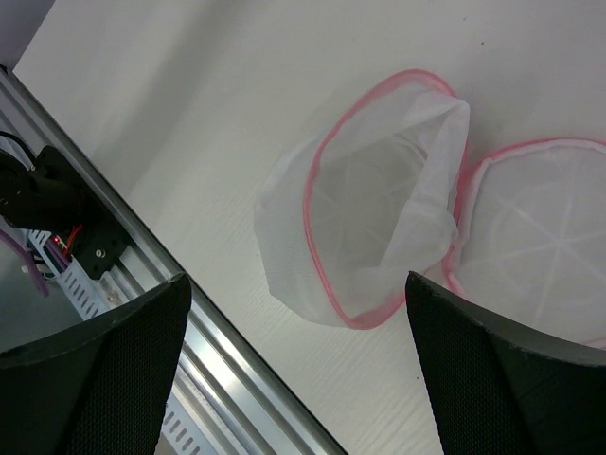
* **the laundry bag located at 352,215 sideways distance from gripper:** Right by 5.0 centimetres
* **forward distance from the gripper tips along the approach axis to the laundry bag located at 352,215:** 14.7 centimetres
